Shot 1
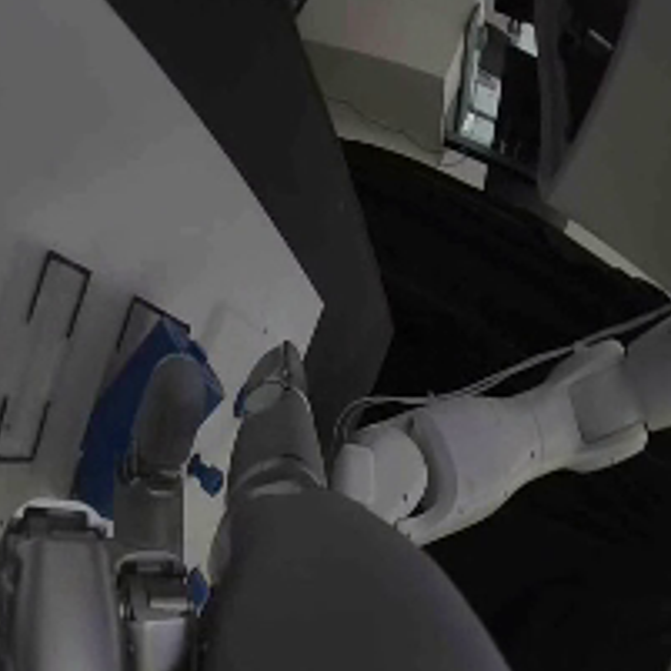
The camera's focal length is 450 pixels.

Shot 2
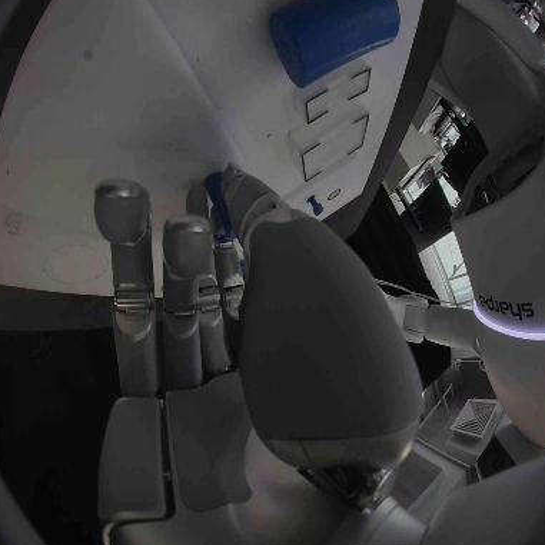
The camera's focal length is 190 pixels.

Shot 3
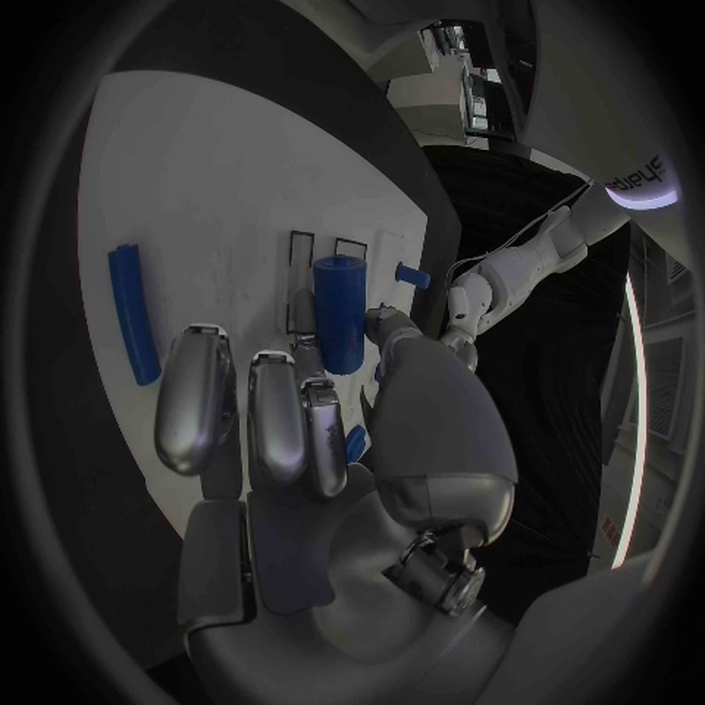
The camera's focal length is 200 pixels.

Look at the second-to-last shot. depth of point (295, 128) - 13.4 cm
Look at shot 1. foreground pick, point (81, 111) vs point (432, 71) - Point (81, 111)
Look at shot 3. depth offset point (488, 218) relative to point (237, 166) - 95.4 cm
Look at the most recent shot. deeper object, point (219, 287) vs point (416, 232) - Point (416, 232)
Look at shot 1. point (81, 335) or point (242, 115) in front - Point (81, 335)
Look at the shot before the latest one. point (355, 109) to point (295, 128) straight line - 5.0 cm
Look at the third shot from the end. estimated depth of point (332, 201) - 34.0 cm
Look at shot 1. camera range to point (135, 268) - 16.3 cm
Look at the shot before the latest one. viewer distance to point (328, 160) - 16.0 cm
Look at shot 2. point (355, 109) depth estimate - 11.9 cm
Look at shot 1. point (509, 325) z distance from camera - 150.2 cm
